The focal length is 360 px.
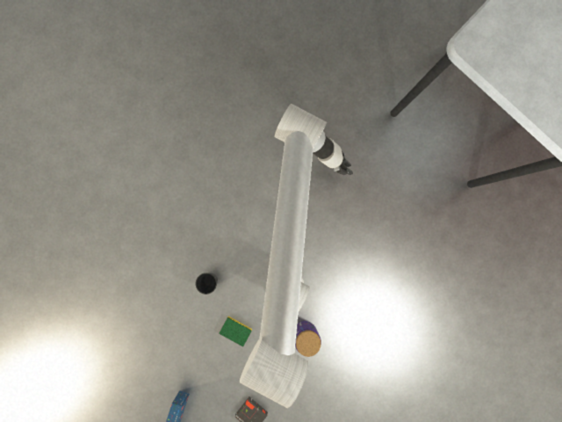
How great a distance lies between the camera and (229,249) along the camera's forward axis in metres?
1.274

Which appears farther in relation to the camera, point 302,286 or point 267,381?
point 302,286

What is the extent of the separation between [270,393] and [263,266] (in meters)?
0.630

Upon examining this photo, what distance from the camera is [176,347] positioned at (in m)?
1.246

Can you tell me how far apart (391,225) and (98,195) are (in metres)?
1.045

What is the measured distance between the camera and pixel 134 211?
1.275m

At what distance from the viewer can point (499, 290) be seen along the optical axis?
1.289 metres

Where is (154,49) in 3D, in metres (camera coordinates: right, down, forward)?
(-0.463, -0.588, 1.317)

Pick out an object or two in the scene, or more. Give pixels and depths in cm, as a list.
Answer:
- box [251, 411]: 121.1 cm
- cup [206, 283]: 126.0 cm
- sponge [235, 331]: 123.0 cm
- jar [307, 338]: 113.6 cm

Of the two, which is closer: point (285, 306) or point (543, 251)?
point (285, 306)

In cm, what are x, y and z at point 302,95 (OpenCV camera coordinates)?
(7.9, -42.2, 131.9)

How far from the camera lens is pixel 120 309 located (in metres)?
1.251

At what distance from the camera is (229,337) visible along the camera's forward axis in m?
1.229

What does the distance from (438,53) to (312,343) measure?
3.725 ft

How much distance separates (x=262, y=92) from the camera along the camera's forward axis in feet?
4.318

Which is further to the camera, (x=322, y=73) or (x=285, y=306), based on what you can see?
(x=322, y=73)

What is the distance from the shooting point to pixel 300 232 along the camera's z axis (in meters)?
0.783

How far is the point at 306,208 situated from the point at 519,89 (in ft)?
1.932
